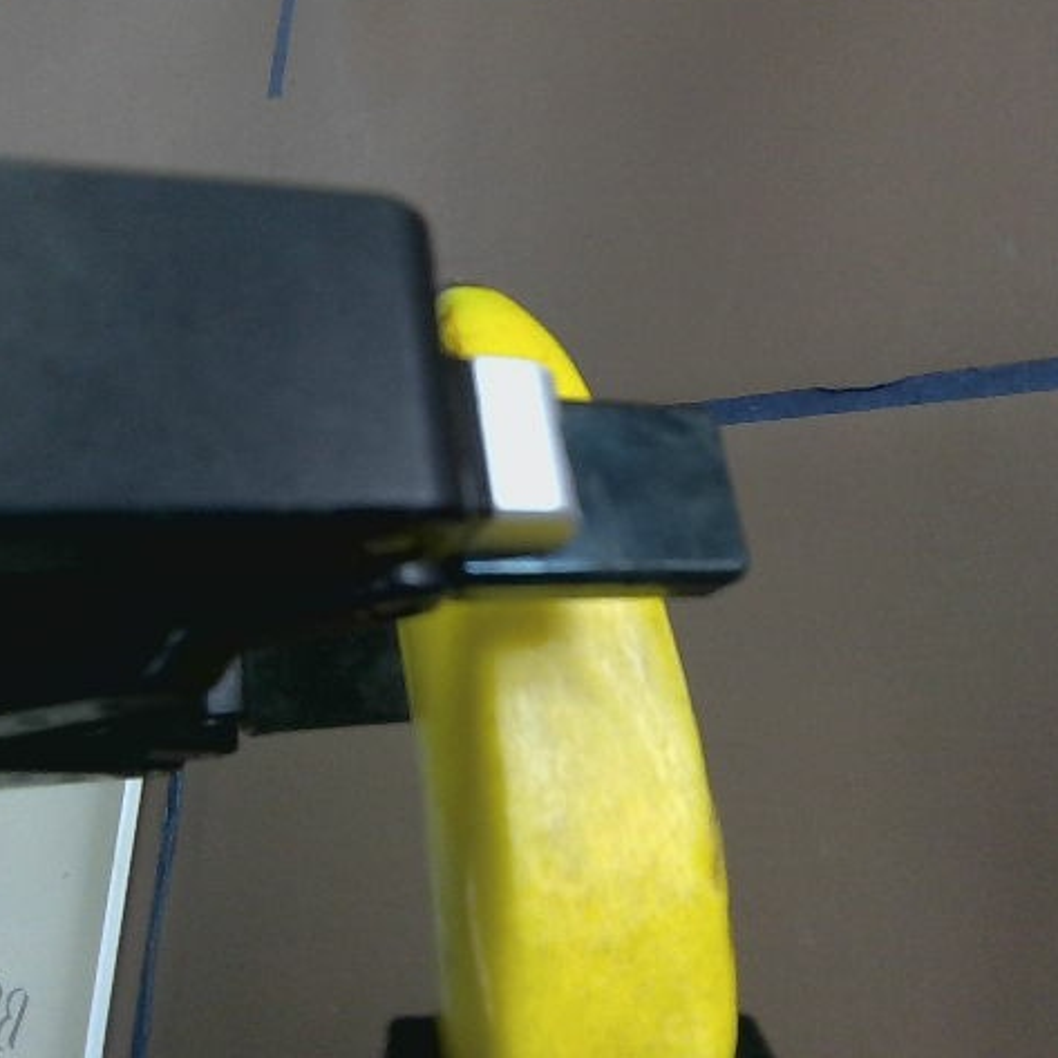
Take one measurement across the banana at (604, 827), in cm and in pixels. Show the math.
Physical span ≈ 3.4 cm
Edges: (431, 845), (713, 817)
Span in the image = √((713 - 431)² + (845 - 817)²) = 283 px
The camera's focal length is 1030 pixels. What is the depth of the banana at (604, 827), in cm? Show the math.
Distance from the camera = focal length × physical span / span in the image = 1030 × 3.4 / 283 = 12.4 cm
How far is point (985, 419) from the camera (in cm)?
31.3
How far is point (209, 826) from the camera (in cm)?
45.2
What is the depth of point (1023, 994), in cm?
27.5
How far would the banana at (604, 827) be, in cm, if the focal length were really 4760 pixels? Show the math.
Distance from the camera = focal length × physical span / span in the image = 4760 × 3.4 / 283 = 57.2 cm
